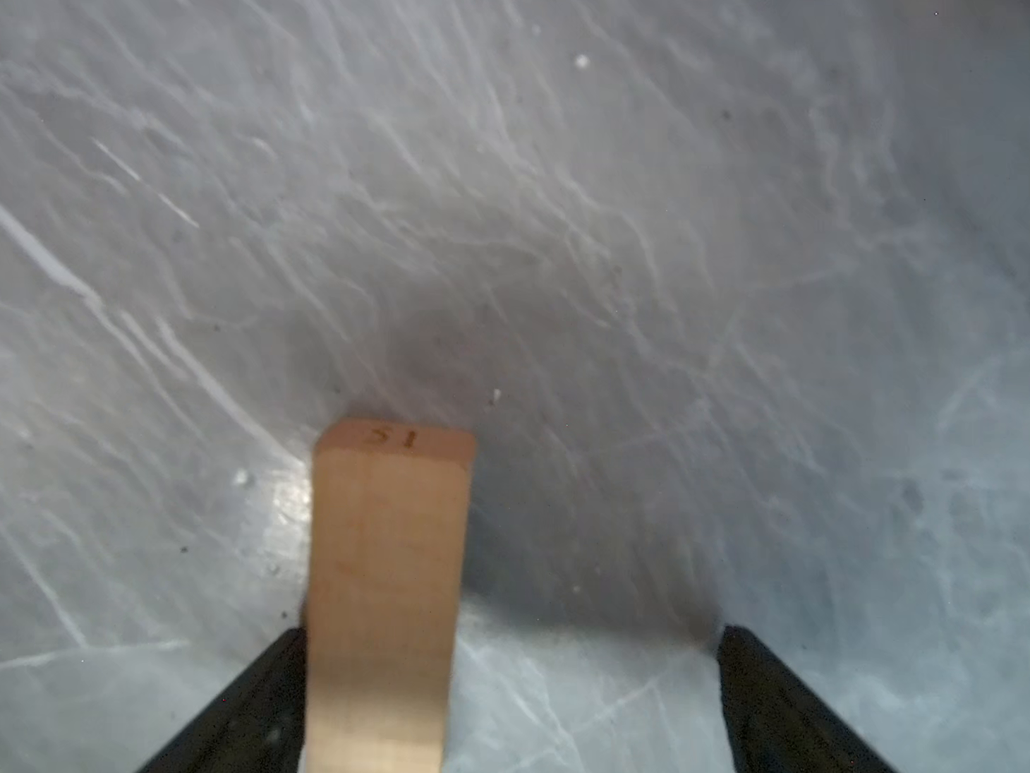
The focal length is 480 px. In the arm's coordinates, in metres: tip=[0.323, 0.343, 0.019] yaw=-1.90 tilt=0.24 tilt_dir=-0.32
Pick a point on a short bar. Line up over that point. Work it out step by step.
Short bar: at (382, 615)
Where the gripper would land: (511, 638)
Error right in the image ≈ -0.022 m
Error up in the image ≈ 0.017 m
Image right, in the arm's axes = (cos(yaw), sin(yaw)) = (cos(-1.90), sin(-1.90)) = (-0.323, -0.946)
Image up, in the arm's axes = (-sin(yaw), cos(yaw)) = (0.946, -0.323)
Move = error right * image right + error up * image up = -0.022 * (-0.323, -0.946) + 0.017 * (0.946, -0.323) = (0.023, 0.015) m
New position = tip + move = (0.323, 0.343) + (0.023, 0.015) = (0.346, 0.358) m
Distance to move = sqrt(0.023^2 + 0.015^2) = 0.027 m
Lined up to begin with (within 0.02 m)? 0.027 >= 0.02, so no
